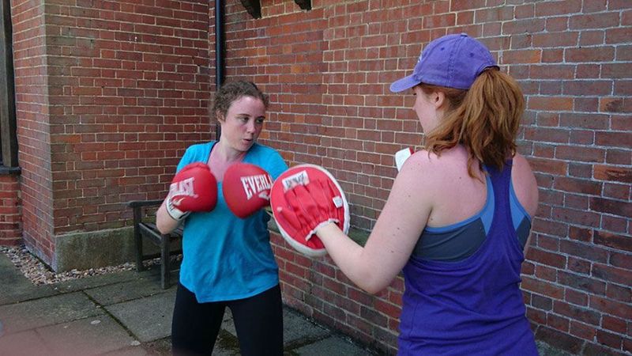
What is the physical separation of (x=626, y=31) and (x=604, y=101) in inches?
12.1

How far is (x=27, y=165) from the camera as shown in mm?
5945

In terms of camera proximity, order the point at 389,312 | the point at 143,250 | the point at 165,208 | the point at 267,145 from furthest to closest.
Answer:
1. the point at 143,250
2. the point at 267,145
3. the point at 389,312
4. the point at 165,208

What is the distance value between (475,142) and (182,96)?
472 cm

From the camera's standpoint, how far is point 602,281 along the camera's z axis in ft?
8.62

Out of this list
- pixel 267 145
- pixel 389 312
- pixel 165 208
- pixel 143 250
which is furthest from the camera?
pixel 143 250

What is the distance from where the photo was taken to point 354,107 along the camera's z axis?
394 centimetres

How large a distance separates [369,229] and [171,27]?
3.10m

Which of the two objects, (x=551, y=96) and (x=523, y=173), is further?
(x=551, y=96)

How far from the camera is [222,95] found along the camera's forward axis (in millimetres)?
2645

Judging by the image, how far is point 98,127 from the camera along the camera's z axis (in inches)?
213

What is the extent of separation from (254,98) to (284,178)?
31.3 inches

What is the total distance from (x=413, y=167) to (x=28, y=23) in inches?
204

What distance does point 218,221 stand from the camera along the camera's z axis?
8.37 ft

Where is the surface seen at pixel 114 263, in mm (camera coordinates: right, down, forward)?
(-1968, 831, 5656)

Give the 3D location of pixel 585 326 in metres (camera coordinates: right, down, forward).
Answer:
(1.27, 0.70, 2.71)

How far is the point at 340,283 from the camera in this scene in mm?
4102

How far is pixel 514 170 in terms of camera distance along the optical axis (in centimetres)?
166

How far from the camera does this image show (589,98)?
262cm

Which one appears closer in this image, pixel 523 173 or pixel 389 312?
pixel 523 173

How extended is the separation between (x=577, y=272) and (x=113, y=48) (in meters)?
4.41

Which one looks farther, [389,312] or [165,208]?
[389,312]

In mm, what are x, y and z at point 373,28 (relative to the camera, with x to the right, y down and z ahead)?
(372, -966, 3748)
